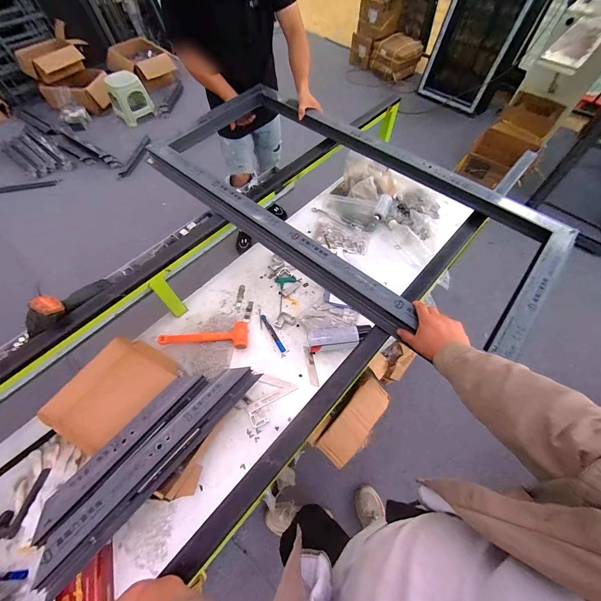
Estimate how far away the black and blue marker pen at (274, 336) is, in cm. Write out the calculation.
Edges: (261, 314), (284, 353)
Physical size across the view ≈ 14.7 cm
Apparent size = √((284 − 261)² + (353 − 314)²) = 45 px
Focal length ≈ 290 px
Distance from the camera = focal length × physical size ÷ apparent size = 290 × 14.7 ÷ 45 = 94.7 cm
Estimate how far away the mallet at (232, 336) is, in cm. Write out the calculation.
Edges: (158, 337), (248, 337)
Physical size across the view ≈ 28.5 cm
Apparent size = 248 − 158 = 90 px
Distance from the camera = focal length × physical size ÷ apparent size = 290 × 28.5 ÷ 90 = 91.8 cm
